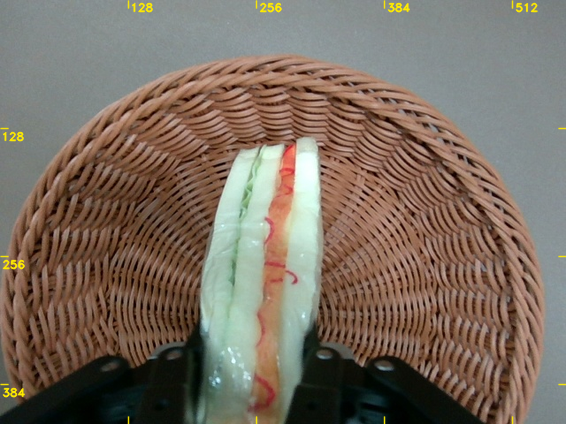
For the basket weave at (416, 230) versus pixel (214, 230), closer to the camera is pixel (214, 230).
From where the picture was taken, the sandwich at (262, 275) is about 138 millimeters away.
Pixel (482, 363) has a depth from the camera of 197 millimeters.
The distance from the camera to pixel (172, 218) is 220 millimeters.
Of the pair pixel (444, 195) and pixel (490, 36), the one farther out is pixel (490, 36).
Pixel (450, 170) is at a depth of 174 millimeters.
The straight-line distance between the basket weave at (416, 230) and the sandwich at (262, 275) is 124 millimeters.
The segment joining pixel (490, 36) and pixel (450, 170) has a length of 113 millimeters.
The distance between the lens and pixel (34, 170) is 231 millimeters.
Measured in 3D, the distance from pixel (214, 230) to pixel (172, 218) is 80 millimeters.
